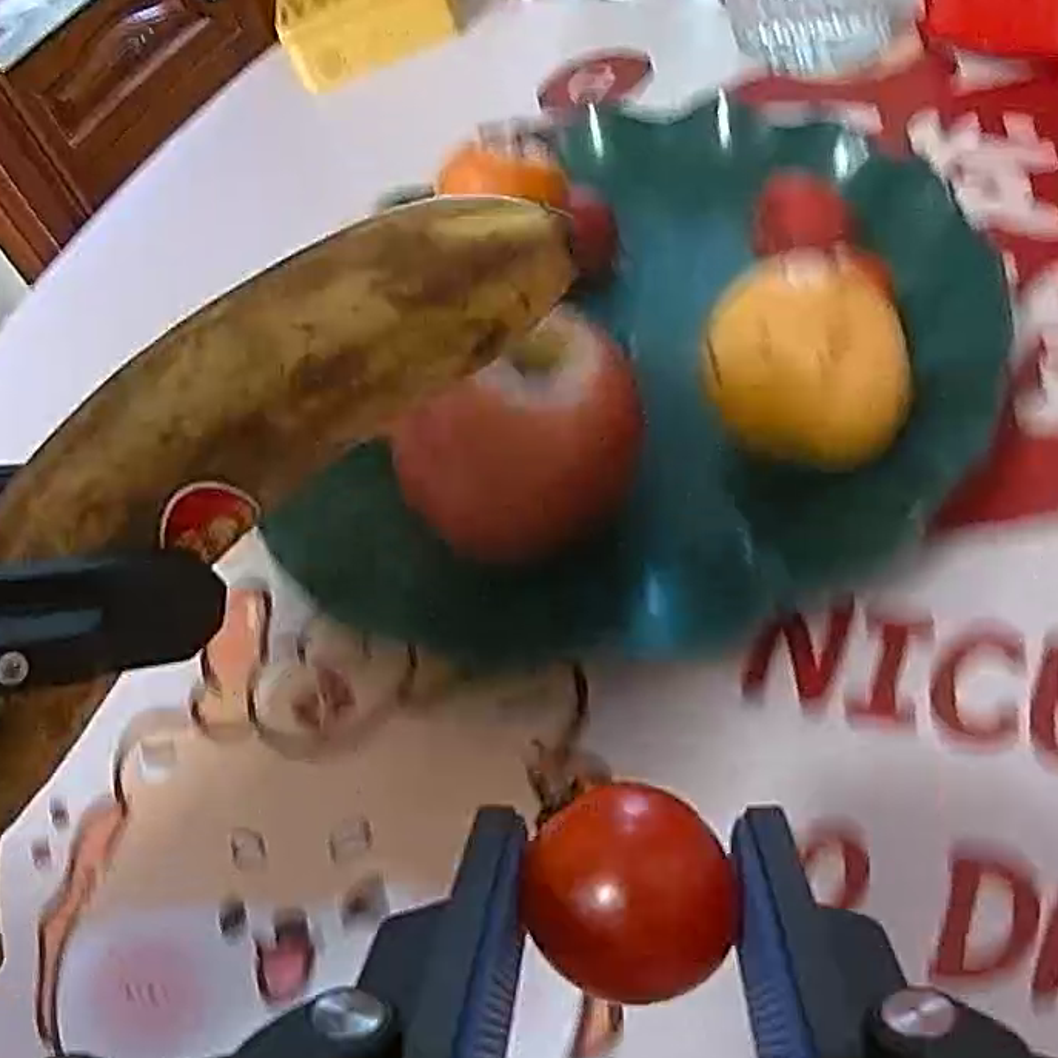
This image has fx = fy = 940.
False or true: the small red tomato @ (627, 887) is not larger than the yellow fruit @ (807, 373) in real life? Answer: true
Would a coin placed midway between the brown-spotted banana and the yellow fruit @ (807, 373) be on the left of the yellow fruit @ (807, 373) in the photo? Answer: yes
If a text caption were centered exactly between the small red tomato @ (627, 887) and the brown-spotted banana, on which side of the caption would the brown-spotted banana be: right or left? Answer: left
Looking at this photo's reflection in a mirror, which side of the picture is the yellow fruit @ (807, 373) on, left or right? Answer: left
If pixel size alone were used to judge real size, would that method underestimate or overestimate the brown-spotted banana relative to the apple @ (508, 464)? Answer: overestimate
